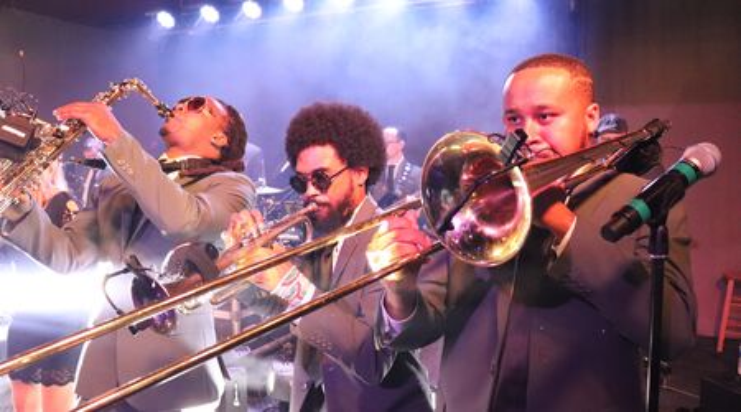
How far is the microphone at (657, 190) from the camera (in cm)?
175.9
